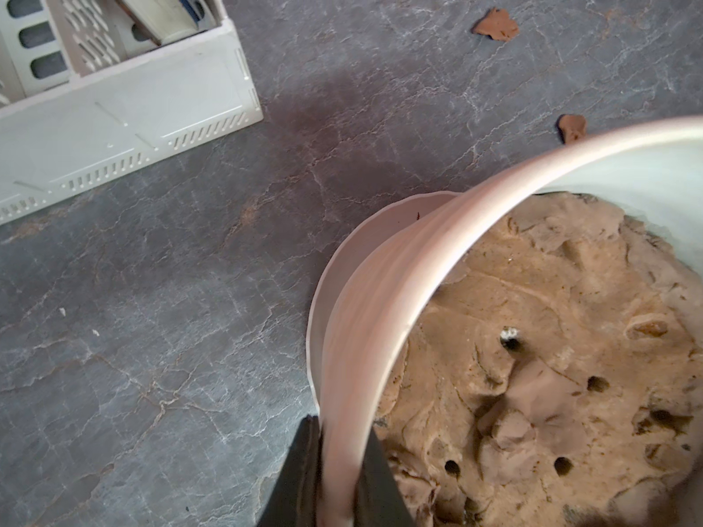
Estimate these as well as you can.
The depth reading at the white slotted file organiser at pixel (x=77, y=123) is 15.9 cm.
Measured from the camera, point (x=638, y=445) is 12.7 cm away.
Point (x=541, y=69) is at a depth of 26.9 cm.
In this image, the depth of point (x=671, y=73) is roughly 28.5 cm.
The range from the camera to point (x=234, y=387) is 22.8 cm.
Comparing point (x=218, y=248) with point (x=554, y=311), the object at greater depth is point (x=218, y=248).
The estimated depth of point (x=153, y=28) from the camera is 21.3 cm.
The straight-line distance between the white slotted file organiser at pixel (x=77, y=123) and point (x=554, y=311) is 25.9 cm.
